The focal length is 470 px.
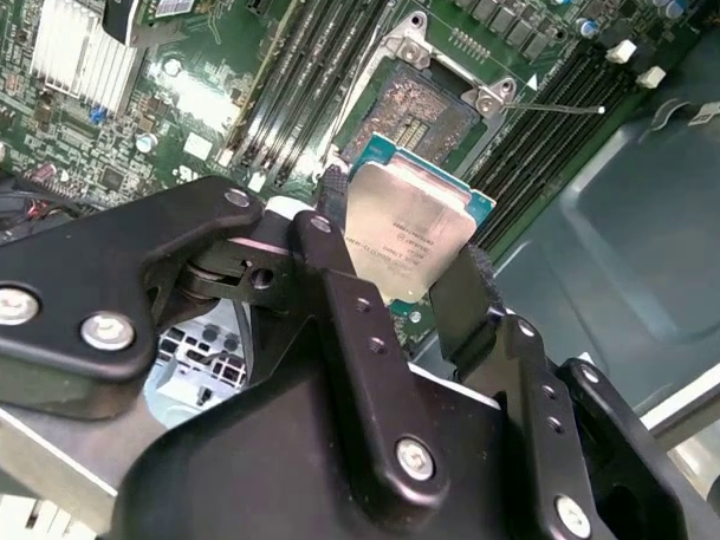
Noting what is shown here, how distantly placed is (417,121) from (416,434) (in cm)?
20.4

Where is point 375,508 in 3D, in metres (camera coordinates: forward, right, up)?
(0.058, 0.002, -0.030)

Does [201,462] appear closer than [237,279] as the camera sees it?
Yes

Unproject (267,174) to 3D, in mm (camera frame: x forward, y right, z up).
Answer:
(254, -50, 52)

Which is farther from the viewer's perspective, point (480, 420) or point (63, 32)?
point (63, 32)

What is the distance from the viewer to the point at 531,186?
26.1cm

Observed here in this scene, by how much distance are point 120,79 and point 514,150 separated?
20.8 centimetres

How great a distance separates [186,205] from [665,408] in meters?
0.151

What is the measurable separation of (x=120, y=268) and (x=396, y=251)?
93mm

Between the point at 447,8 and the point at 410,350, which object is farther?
the point at 410,350

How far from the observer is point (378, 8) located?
0.714 feet

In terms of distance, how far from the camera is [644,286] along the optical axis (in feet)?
0.610

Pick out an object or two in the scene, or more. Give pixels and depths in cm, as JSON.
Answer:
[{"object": "cpu", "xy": [403, 231], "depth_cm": 14.6}]

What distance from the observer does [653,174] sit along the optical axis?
215 mm

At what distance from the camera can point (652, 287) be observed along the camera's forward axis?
0.183 meters

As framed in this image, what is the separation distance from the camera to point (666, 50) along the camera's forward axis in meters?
0.223

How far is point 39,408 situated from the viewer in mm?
58

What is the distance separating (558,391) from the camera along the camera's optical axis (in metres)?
0.094
